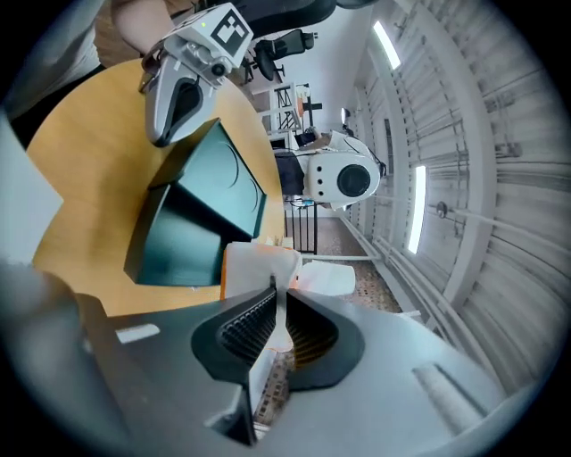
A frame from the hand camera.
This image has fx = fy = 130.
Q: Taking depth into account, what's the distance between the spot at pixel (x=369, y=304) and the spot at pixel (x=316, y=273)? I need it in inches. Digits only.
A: 79.8
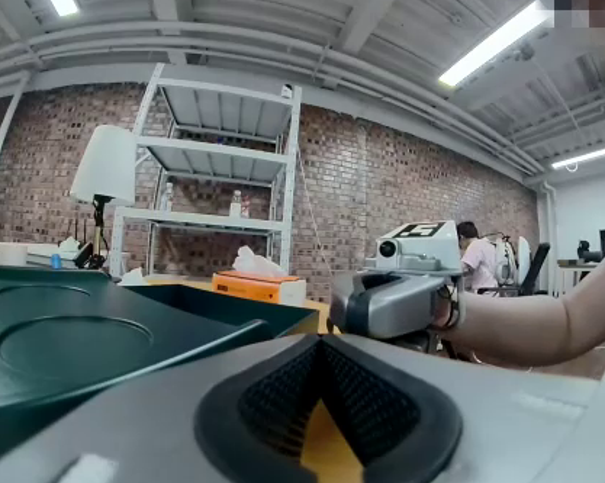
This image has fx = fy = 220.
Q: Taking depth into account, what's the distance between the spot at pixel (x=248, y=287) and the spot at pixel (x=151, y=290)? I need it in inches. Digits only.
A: 9.7
